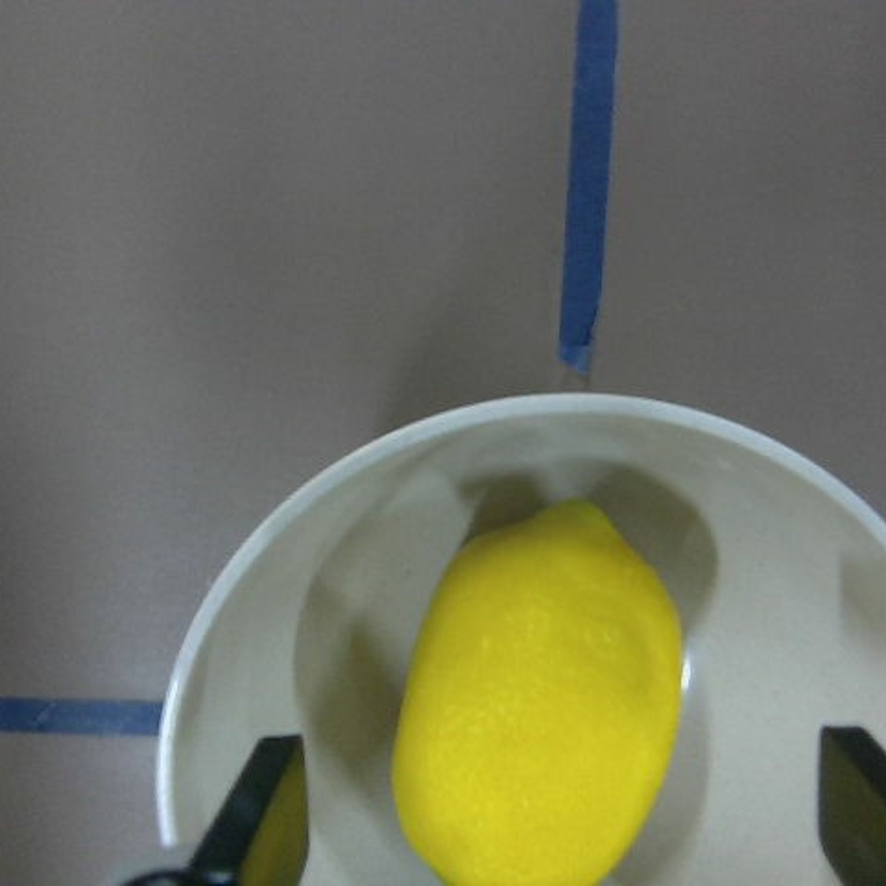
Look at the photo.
Prompt: How big is the gap between the gripper tips and the lemon?
Response: The gap is 1.3cm.

Prompt: gripper pushed 5cm where it points... still short of the bowl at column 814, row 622?
Response: no

Prompt: The bowl, relative to the gripper: left side or right side?
Response: The bowl? right.

Prompt: tell me up or down in the wrist image to point at the bowl
Response: Up in the wrist-cam view.

